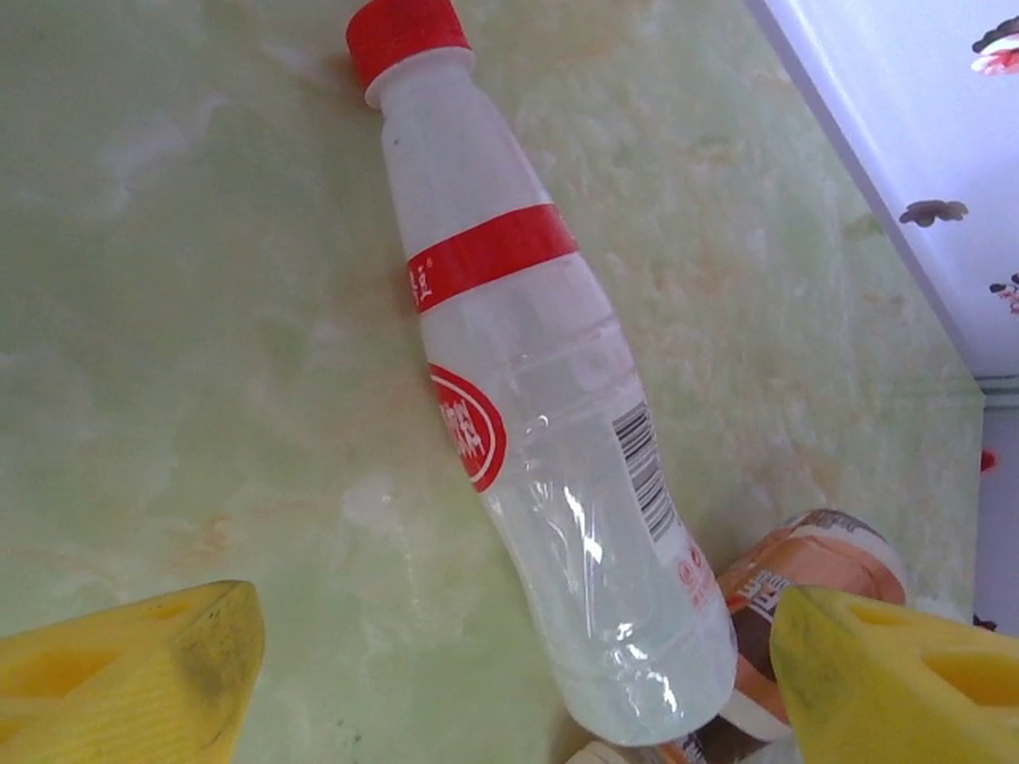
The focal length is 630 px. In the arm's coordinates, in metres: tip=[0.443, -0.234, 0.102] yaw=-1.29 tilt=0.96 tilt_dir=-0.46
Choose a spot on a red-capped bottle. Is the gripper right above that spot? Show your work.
Red-capped bottle: at (534, 448)
Where the gripper would land: (289, 532)
Offset right in the image ≈ 0.043 m
Offset up in the image ≈ 0.022 m
Image right, in the arm's axes = (cos(yaw), sin(yaw)) = (cos(-1.29), sin(-1.29)) = (0.277, -0.961)
Image up, in the arm's axes = (-sin(yaw), cos(yaw)) = (0.961, 0.277)
Move = offset right × image right + offset up × image up = 0.043 × (0.277, -0.961) + 0.022 × (0.961, 0.277) = (0.033, -0.035) m
Goal = tip + move = (0.443, -0.234) + (0.033, -0.035) = (0.476, -0.269) m
Distance to move = √(0.033² + (-0.035)²) = 0.048 m
Lined up (within 0.02 m)? 0.048 ≥ 0.02, so no
